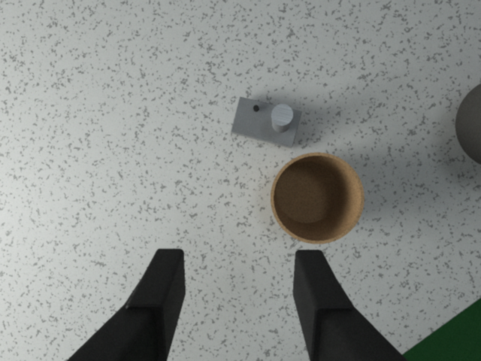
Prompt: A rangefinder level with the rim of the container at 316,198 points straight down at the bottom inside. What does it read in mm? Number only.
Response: 78

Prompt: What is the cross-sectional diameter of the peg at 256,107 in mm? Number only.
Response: 6

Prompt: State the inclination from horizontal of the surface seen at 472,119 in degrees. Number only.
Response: 88

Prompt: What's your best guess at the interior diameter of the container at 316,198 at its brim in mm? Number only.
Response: 71

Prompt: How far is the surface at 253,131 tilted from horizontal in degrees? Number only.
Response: 1

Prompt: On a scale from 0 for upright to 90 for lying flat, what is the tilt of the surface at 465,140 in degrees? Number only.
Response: 2

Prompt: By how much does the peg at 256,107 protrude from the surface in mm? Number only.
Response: 6

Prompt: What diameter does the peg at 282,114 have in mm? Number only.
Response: 19

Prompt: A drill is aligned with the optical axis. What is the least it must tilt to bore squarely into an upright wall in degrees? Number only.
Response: 83

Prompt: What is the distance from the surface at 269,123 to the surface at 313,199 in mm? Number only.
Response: 94

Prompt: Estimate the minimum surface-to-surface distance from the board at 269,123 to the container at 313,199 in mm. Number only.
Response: 14

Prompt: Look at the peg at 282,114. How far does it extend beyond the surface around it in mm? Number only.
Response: 48

